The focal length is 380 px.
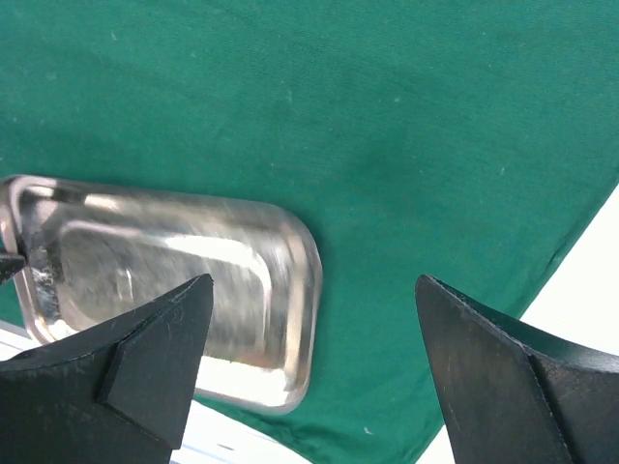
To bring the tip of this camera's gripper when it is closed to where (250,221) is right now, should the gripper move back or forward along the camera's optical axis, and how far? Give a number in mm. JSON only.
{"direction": "forward", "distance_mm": 103}

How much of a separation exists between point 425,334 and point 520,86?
5.74 inches

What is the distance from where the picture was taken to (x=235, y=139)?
0.232 meters

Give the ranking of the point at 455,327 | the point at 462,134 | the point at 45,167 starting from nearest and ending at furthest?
the point at 455,327 → the point at 462,134 → the point at 45,167

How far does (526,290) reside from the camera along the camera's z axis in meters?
0.242

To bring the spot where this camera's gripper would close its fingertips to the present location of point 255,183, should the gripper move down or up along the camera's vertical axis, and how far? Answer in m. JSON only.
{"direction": "up", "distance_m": 0.053}

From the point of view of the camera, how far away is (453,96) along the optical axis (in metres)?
0.204

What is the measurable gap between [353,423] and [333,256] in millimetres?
152

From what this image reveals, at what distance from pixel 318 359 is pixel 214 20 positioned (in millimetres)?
235

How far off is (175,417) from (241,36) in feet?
0.626

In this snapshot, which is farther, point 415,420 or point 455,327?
point 415,420

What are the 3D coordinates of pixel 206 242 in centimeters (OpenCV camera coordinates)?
(-7.7, 0.3, 26.4)

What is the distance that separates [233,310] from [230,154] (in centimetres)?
11.6

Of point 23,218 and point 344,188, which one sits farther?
point 23,218

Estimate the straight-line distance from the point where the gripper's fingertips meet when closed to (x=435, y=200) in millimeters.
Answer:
115

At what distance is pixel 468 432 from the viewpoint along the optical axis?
0.098m

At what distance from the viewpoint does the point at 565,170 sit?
0.210 metres

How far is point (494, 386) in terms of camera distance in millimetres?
83

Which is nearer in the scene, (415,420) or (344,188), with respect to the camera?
(344,188)

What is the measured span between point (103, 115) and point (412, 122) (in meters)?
0.191

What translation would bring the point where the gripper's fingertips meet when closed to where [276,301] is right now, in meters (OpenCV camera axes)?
(-0.028, 0.027, 0.123)

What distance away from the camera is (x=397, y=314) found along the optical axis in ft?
0.867

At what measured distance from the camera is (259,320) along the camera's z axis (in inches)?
11.13

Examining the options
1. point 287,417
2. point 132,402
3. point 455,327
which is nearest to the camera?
point 132,402

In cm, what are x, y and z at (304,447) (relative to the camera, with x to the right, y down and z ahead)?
(-1.1, 17.8, 32.1)

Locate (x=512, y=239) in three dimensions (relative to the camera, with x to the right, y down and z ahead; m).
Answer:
(0.119, 0.001, 0.230)

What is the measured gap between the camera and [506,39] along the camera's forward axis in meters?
0.189
